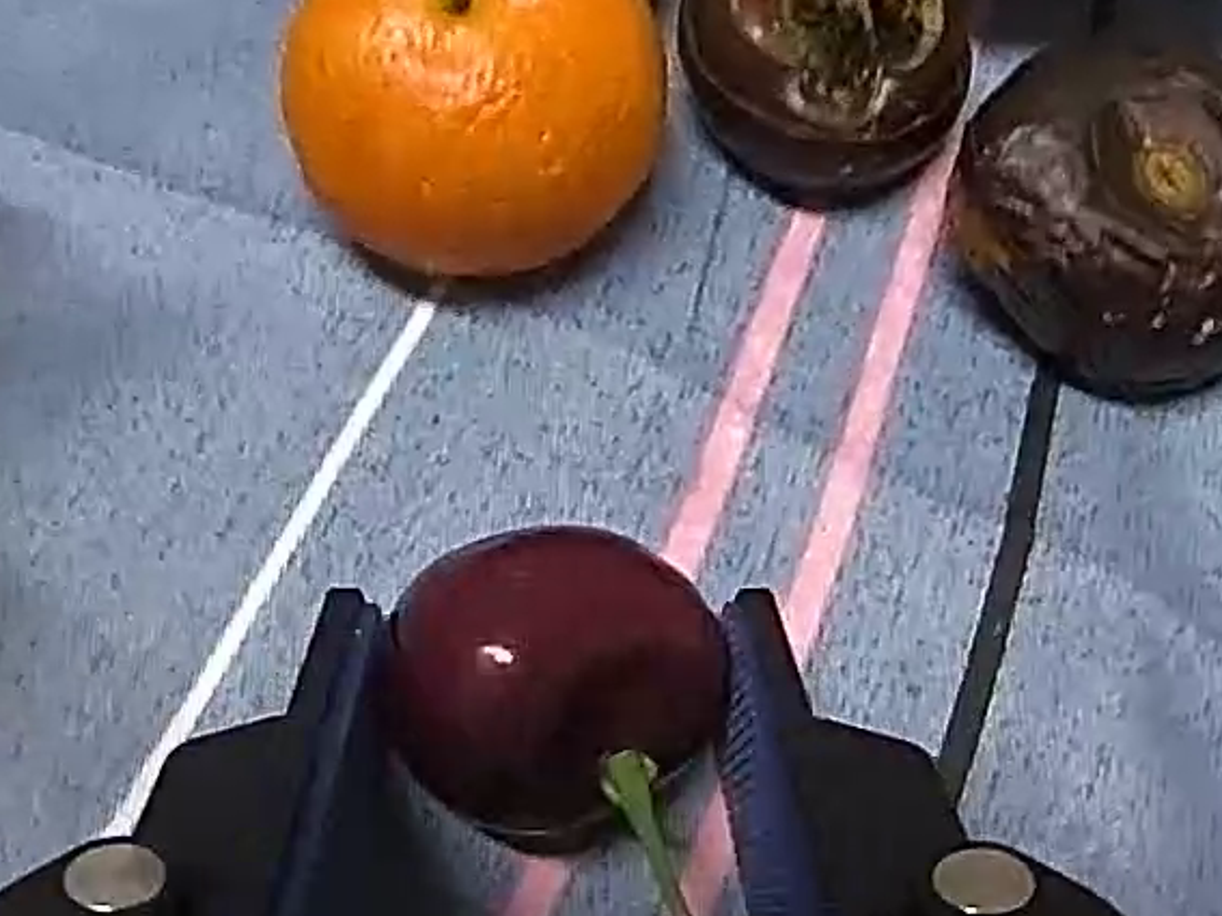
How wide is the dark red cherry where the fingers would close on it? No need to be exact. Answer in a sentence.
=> The real-world width of the dark red cherry is close to 1 in.
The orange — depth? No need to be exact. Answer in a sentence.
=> The estimated depth of the orange from the camera is 5 in.
